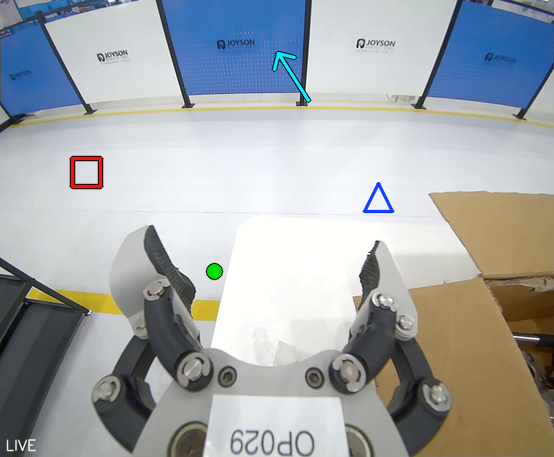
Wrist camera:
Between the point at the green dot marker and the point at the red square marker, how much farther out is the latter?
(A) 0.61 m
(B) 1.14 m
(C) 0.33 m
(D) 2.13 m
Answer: (A)
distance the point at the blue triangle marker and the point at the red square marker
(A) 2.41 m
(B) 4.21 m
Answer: (A)
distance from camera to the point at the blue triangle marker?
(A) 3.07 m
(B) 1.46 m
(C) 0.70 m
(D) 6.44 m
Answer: (B)
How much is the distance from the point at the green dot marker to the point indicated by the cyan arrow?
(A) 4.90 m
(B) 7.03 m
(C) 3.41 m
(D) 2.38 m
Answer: (D)
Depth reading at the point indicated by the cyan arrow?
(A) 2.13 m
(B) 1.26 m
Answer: (A)
